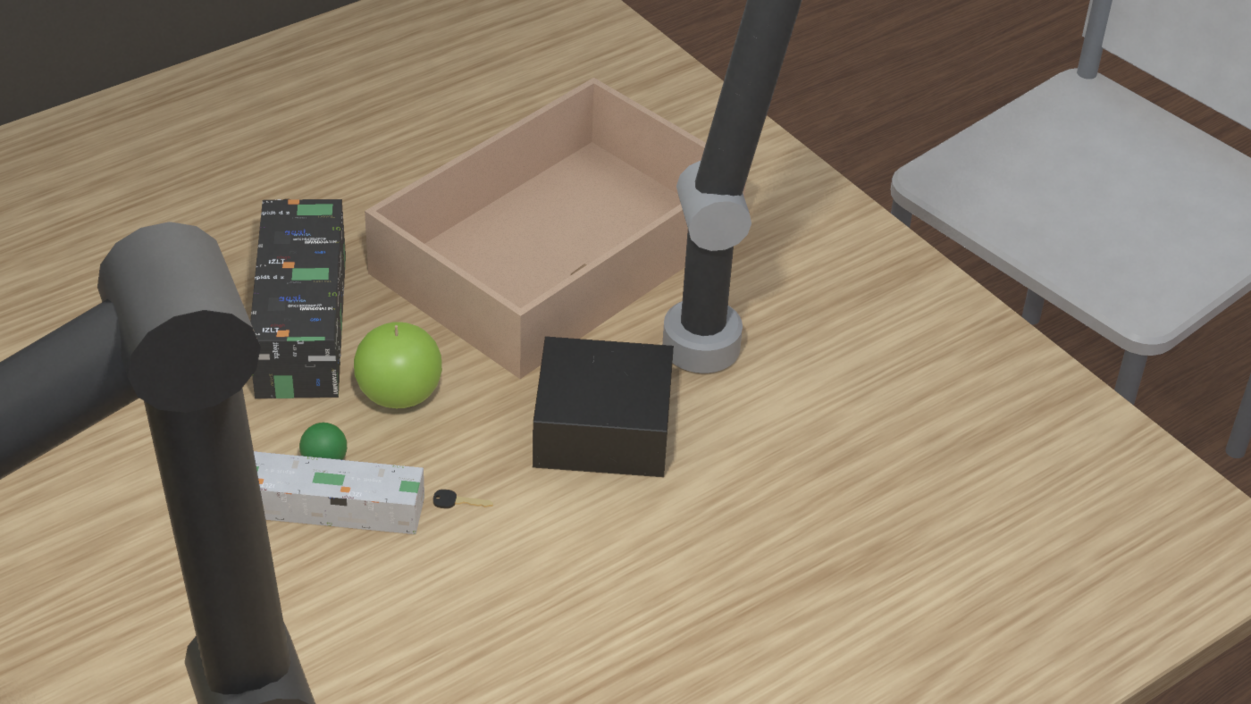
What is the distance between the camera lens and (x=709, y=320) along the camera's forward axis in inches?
72.02

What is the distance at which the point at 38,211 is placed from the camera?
198.7 cm

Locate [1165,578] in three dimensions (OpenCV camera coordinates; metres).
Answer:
(0.440, 0.185, 1.699)

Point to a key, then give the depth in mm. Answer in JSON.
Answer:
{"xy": [452, 499], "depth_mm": 1728}

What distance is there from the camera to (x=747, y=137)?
169.8 centimetres

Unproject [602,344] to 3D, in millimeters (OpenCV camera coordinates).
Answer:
(-20, -7, 1797)

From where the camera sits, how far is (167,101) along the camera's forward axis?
6.967ft

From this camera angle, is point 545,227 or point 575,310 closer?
point 575,310

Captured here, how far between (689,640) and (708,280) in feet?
1.089

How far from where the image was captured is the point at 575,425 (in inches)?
67.91

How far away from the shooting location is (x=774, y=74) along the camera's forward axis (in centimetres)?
166.3

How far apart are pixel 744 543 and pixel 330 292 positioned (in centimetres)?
42.4

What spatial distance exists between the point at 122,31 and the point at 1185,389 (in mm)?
1727

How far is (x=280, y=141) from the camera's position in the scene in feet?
6.829

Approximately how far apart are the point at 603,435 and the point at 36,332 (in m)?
0.532

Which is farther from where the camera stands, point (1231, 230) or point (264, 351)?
point (1231, 230)

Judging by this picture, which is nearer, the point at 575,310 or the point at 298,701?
the point at 298,701

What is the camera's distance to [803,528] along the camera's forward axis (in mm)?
1724
